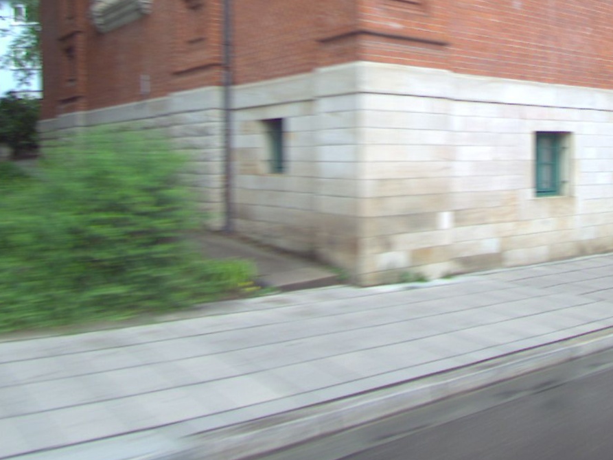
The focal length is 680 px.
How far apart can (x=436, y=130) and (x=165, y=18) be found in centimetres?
592

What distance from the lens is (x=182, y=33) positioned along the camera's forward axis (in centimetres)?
1115

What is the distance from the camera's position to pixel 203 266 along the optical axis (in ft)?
25.4

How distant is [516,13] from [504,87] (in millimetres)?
1098

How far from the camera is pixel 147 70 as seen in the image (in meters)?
12.7

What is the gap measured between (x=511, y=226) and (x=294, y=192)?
3.13 metres

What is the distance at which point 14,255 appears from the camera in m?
6.17

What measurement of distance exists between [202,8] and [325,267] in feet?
16.0

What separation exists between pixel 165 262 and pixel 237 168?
3.83 metres

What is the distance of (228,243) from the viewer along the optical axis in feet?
32.2

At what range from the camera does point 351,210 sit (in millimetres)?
7986

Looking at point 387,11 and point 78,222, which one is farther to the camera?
point 387,11

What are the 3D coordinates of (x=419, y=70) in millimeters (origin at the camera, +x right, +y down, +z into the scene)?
(1387, -1878, 8147)

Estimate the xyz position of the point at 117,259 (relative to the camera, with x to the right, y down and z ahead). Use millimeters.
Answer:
(-1751, 259, 6490)

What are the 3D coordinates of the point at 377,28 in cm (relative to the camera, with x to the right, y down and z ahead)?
(83, -225, 772)

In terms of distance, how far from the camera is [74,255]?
6.22 meters

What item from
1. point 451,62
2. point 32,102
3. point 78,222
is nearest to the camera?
point 78,222

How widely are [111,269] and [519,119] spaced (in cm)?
604

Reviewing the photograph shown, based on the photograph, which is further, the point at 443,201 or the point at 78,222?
the point at 443,201

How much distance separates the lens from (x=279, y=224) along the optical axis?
31.1ft

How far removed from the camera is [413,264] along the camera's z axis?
329 inches

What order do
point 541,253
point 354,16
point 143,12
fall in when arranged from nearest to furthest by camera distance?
point 354,16, point 541,253, point 143,12
